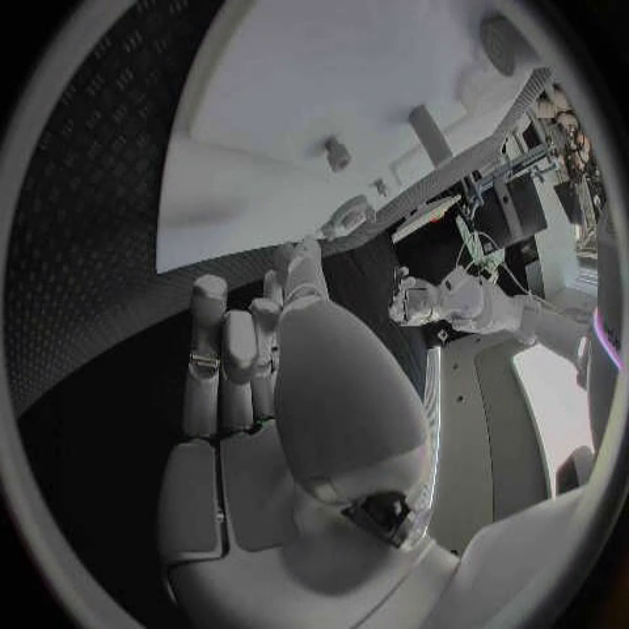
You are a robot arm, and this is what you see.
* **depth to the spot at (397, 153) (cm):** 14.1
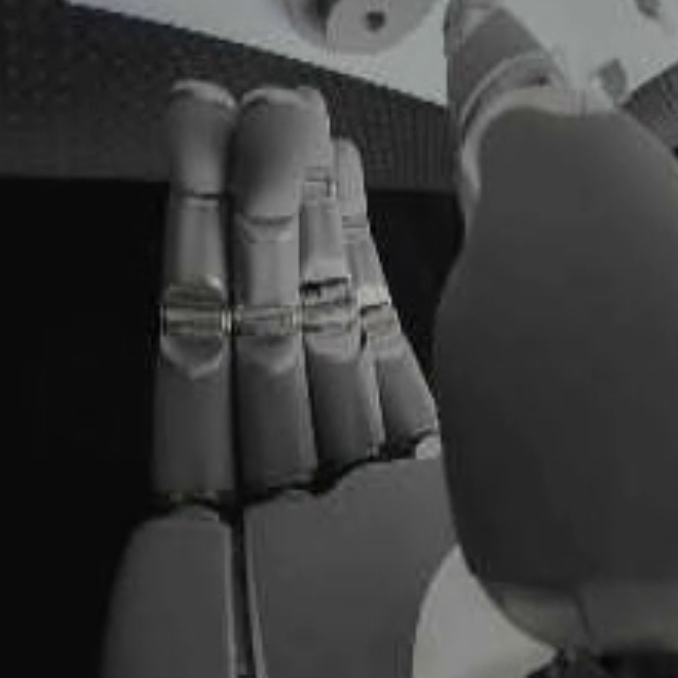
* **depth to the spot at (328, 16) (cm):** 12.4
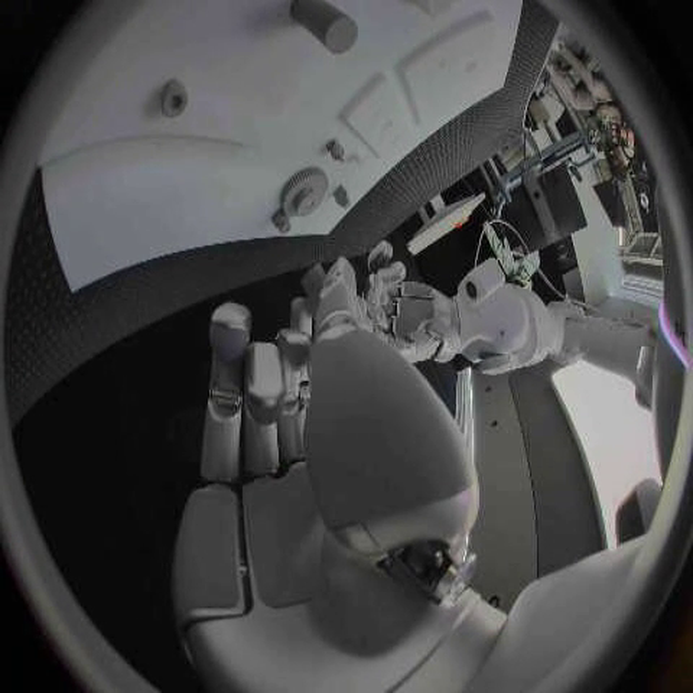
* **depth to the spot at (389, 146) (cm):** 20.3
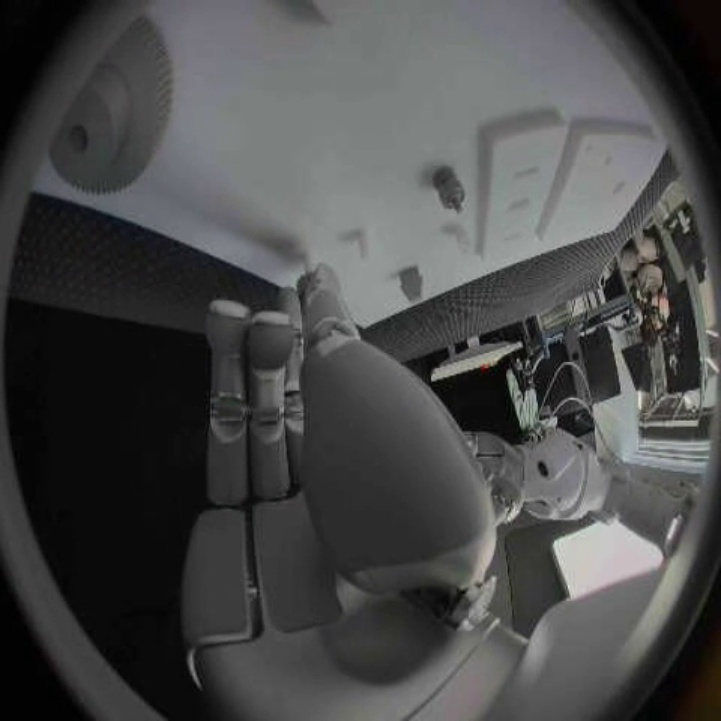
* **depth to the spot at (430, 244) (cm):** 14.6
